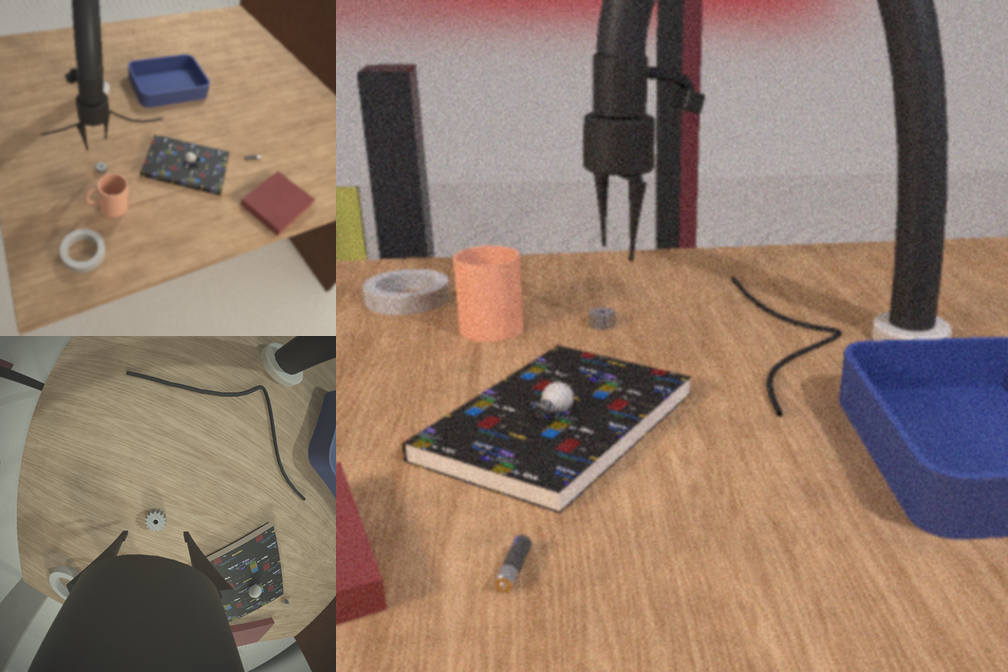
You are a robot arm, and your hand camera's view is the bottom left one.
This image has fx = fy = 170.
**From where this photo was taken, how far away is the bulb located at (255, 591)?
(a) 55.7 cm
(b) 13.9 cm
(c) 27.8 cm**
(c)

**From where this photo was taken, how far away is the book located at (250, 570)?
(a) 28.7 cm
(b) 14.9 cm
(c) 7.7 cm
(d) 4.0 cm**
(a)

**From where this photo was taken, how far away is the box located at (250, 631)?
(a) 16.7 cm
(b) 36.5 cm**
(b)

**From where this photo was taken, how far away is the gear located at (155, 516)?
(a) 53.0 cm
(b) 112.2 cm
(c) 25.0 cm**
(c)

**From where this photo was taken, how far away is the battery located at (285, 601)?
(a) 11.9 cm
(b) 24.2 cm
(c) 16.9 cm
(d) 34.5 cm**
(d)

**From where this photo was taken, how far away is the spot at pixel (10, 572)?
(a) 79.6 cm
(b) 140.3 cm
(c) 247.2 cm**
(b)

